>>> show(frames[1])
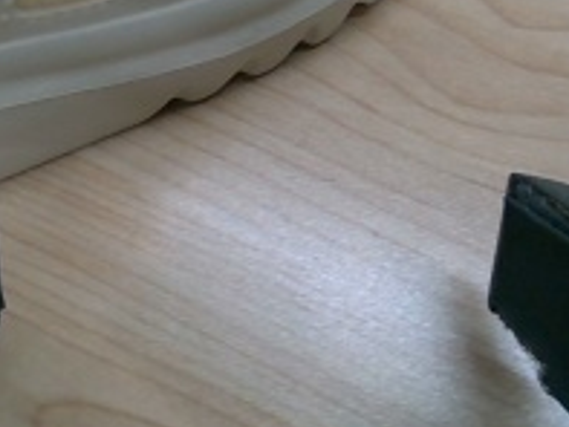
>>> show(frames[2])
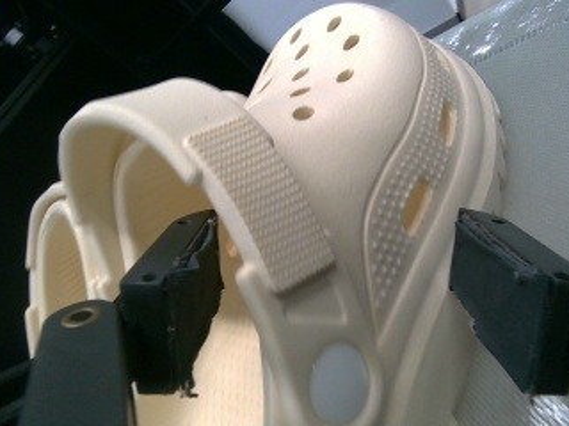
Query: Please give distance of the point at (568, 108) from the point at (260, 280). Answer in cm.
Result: ~13.9 centimeters
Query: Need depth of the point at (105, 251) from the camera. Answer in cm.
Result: ~12.9 centimeters
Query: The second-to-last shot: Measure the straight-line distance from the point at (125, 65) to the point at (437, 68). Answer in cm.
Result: ~6.8 centimeters
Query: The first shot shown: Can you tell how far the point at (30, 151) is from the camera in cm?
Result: ~12.7 centimeters
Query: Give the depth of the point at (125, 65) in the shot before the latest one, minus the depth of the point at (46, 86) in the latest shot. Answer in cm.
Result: -59.8 centimeters
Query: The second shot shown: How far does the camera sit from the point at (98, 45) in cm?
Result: ~65.1 centimeters
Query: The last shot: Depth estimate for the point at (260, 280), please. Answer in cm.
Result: ~6.5 centimeters
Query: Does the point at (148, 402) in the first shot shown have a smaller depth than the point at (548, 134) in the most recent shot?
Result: yes
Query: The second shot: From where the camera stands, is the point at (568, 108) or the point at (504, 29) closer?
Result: the point at (568, 108)
